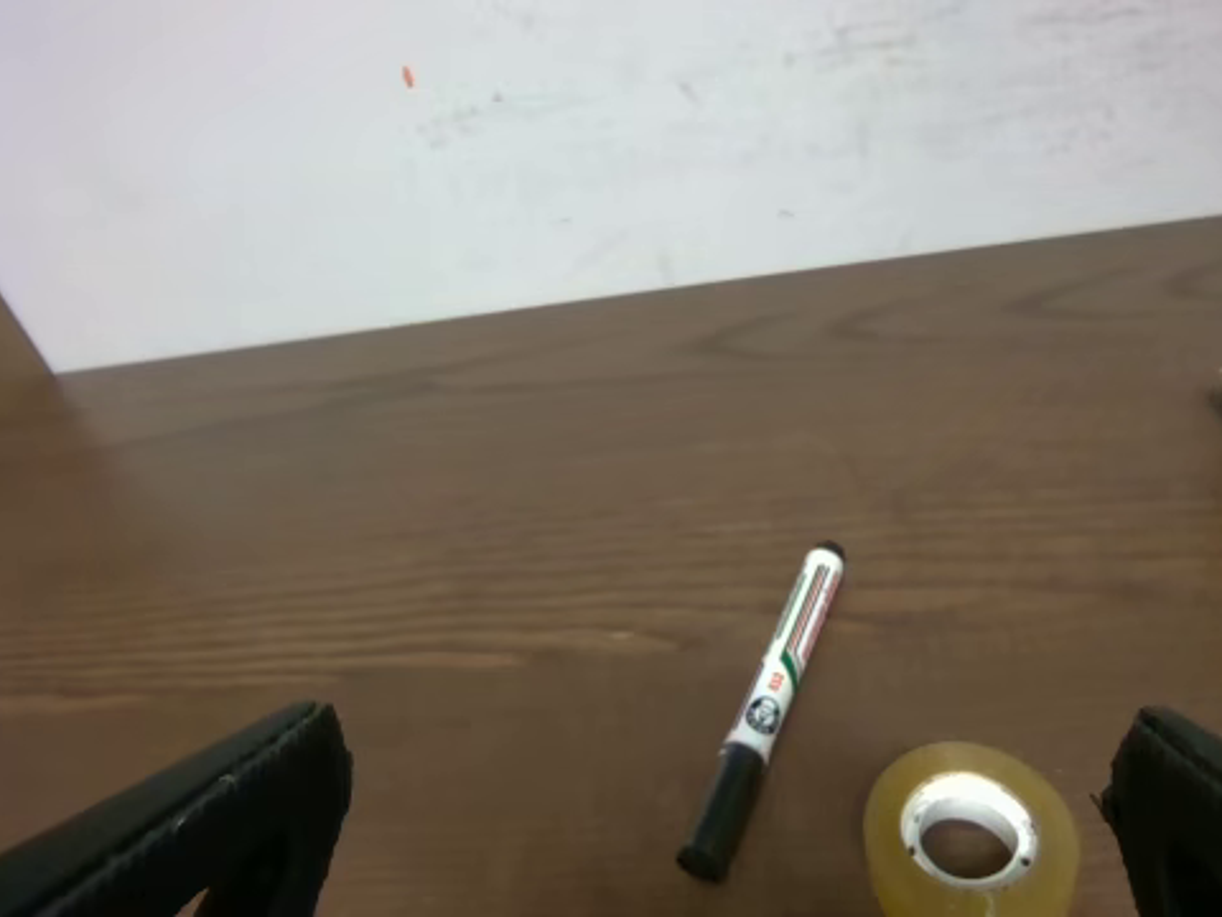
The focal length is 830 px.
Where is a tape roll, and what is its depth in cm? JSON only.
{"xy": [955, 780], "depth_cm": 23.2}
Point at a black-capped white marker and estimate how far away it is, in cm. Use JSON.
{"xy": [747, 750], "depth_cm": 25.8}
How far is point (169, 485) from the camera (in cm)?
48.1
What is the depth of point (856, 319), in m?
0.52
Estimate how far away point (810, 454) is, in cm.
41.0
